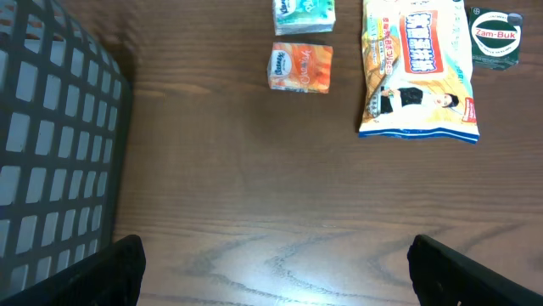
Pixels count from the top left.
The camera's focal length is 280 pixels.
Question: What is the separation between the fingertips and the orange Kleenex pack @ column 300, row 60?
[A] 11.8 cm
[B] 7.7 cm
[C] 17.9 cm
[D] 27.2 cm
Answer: D

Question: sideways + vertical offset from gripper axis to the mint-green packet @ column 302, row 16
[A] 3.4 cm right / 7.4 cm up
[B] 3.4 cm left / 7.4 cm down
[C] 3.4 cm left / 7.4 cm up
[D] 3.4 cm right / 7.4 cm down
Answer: A

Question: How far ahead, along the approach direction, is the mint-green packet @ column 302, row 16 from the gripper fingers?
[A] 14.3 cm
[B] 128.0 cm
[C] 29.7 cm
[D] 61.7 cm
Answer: C

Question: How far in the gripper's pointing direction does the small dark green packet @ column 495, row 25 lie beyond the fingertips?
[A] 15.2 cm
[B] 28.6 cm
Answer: B

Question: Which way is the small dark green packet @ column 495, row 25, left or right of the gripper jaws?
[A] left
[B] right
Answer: B

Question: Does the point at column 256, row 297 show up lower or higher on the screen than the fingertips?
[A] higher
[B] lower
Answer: B

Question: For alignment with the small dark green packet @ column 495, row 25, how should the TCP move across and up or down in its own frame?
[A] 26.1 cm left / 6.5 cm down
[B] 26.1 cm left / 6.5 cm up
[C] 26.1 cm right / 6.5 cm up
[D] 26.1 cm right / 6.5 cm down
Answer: C

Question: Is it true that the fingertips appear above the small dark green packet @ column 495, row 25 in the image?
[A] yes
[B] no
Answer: B

